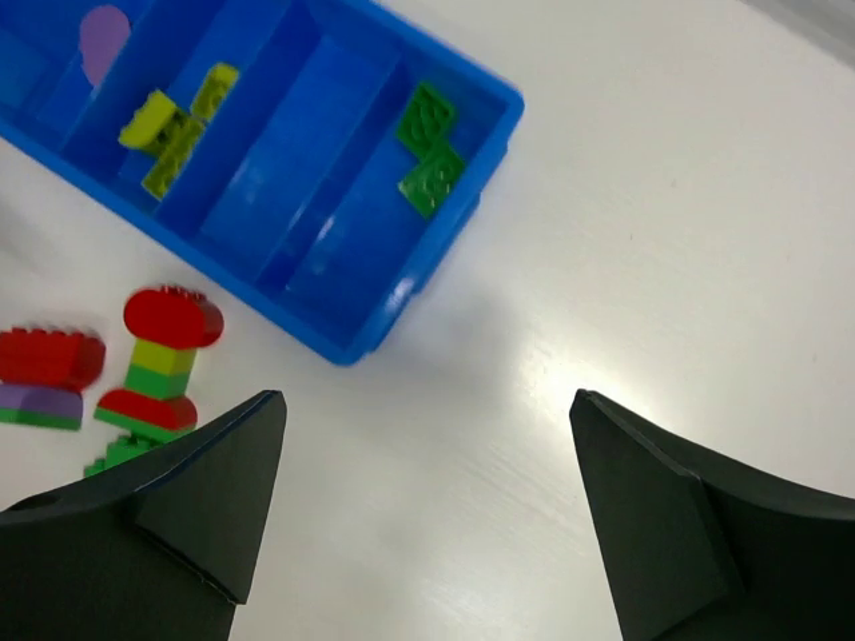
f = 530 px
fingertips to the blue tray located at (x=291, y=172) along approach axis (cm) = 27.1
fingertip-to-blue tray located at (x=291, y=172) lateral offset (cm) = left by 10.6
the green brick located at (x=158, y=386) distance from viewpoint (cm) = 38.0
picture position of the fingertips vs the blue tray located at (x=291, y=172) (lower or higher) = lower
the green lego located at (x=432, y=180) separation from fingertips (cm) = 25.5
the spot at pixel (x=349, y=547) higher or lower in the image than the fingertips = lower
